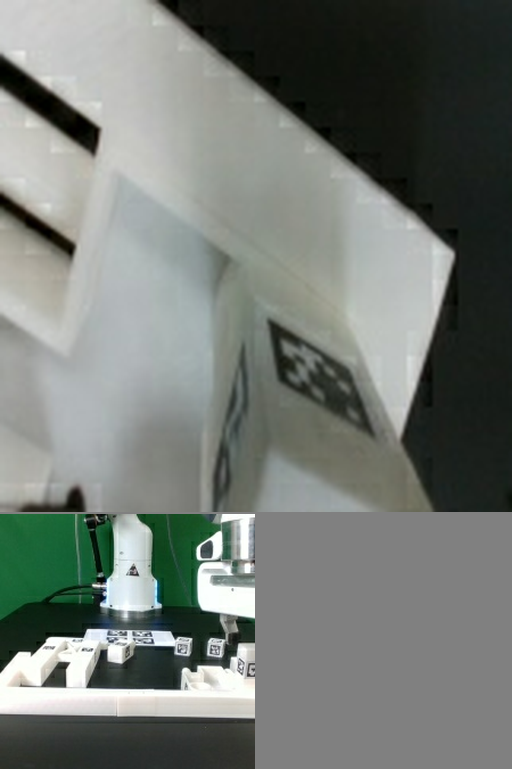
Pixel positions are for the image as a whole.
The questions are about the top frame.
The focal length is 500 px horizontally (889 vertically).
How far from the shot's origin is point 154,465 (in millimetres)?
168

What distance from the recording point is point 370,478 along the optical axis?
0.264ft

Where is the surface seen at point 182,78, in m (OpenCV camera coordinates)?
(-0.018, -0.025, 0.125)

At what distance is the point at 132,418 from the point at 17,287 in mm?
46

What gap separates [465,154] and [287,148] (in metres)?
0.069

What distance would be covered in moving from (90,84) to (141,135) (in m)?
0.014

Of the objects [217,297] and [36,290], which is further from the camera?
[217,297]

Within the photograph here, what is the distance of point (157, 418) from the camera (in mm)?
166

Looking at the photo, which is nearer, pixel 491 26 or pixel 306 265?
pixel 306 265

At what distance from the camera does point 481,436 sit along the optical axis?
0.178 m

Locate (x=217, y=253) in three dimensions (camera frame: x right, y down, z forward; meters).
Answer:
(-0.012, -0.001, 0.159)

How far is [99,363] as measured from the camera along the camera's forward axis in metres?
0.161

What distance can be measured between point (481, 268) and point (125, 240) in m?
0.117

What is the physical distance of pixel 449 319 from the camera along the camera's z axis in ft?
0.559

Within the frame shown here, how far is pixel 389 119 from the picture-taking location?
0.159 meters

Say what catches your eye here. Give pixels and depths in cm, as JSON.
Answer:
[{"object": "square tag", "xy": [319, 376], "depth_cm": 10.1}]

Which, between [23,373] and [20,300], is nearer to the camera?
[20,300]

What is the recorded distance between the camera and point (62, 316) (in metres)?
0.135
